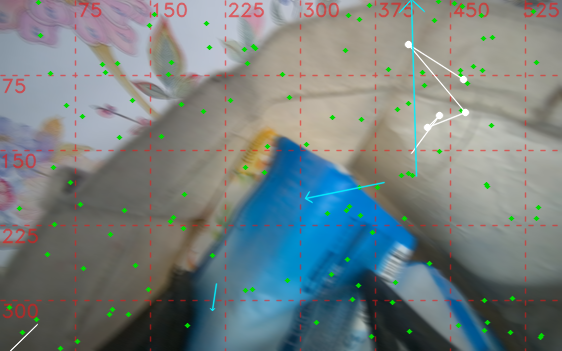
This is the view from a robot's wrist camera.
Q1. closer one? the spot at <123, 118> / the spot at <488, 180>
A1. It looks like the spot at <488, 180> is nearer.

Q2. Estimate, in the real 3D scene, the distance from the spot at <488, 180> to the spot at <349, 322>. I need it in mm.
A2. ~99mm

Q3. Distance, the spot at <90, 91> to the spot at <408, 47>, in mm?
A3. Close to 336mm.

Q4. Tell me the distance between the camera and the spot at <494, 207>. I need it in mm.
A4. About 110mm from the camera.

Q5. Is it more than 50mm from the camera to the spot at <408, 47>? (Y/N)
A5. Y

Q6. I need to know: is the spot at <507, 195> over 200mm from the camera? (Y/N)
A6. N

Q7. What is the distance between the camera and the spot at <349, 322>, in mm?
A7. 94mm or so.

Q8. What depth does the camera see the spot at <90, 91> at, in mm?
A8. Somewhere near 246mm.

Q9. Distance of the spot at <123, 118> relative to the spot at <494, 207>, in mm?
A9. Straight line: 398mm.

